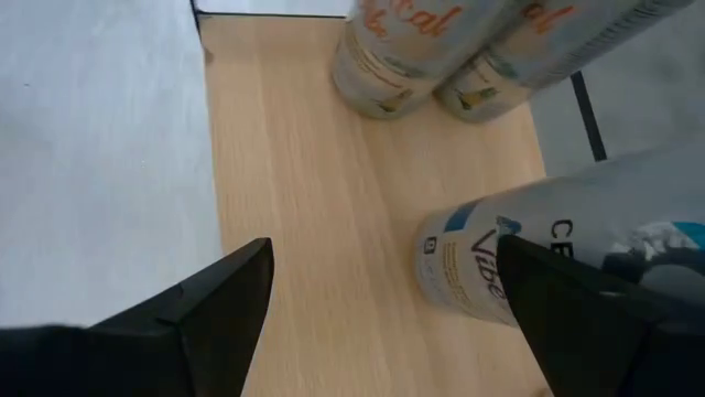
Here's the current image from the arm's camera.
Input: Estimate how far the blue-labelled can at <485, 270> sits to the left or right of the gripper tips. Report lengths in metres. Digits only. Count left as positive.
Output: -0.037
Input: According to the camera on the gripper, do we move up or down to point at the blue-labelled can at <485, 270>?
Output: down
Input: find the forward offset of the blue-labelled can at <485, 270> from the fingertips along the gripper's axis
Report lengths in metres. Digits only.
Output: 0.015
